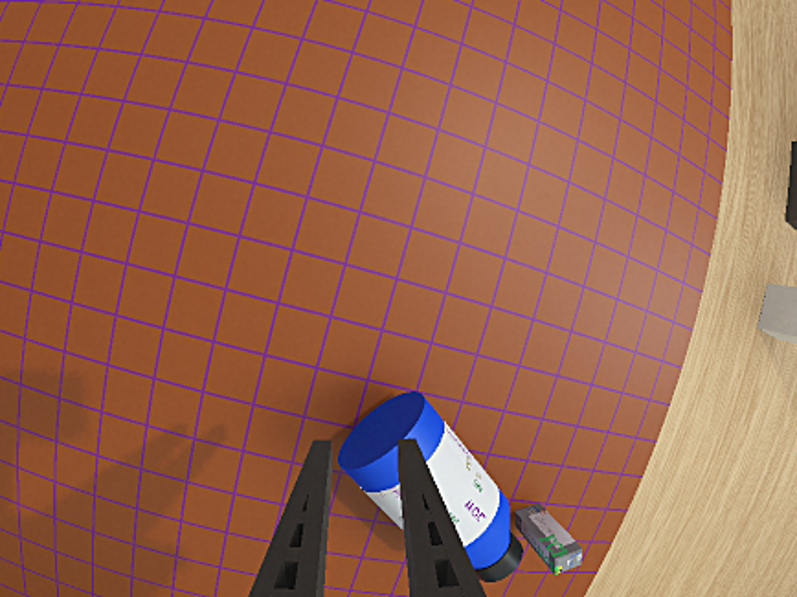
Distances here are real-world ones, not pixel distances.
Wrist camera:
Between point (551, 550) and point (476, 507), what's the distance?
about 57 mm
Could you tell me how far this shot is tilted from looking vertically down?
about 13 degrees
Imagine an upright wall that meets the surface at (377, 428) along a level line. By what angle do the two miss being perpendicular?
about 90 degrees
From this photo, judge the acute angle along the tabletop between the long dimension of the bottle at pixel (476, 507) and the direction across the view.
about 52 degrees
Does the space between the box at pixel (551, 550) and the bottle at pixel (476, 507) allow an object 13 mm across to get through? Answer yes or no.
no
